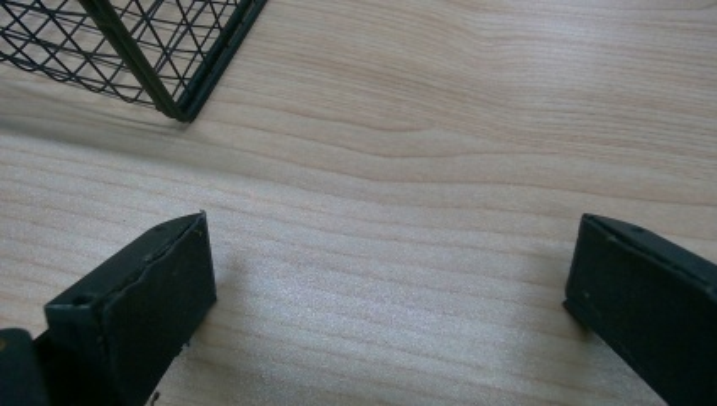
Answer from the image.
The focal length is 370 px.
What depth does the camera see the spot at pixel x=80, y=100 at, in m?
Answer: 0.124m
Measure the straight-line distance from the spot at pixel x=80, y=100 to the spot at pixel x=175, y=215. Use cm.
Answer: 6.0cm
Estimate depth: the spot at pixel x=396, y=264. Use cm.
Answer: 9.9cm
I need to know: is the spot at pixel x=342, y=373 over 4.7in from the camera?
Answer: no
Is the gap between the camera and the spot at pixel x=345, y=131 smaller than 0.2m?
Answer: yes
